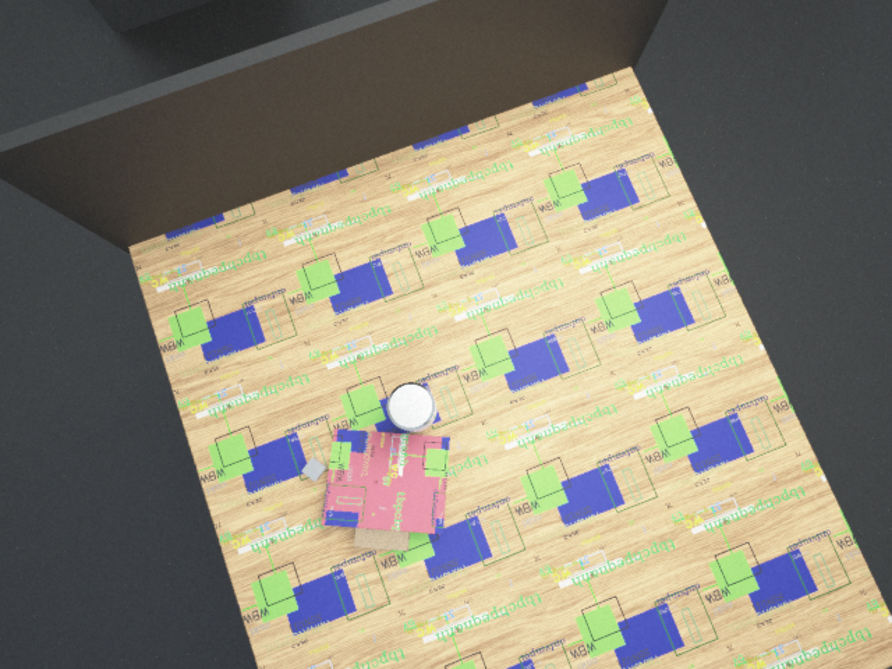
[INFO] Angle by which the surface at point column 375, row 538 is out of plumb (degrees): 90 deg
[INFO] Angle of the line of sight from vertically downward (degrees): 10 deg
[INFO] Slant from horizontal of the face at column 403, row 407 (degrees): 0 deg
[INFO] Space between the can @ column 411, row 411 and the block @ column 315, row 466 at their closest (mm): 126 millimetres
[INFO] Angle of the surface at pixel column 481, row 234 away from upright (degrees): 90 deg
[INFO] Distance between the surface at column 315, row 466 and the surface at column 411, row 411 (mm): 198 millimetres
